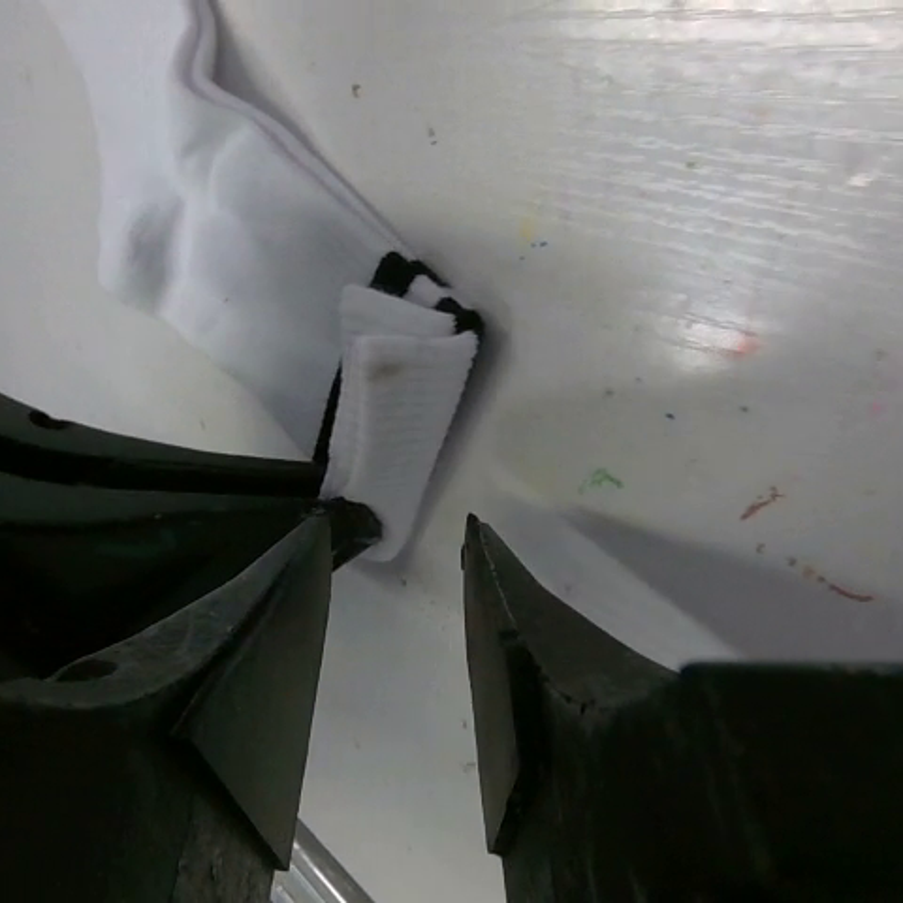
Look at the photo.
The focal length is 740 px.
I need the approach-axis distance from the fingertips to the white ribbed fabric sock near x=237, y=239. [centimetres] It's 9.9 cm.
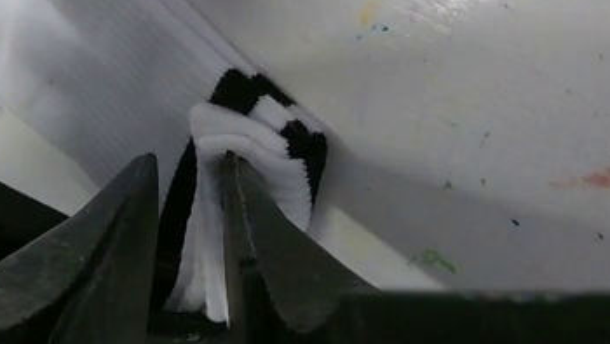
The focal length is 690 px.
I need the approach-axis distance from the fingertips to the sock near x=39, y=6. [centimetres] It's 5.8 cm.
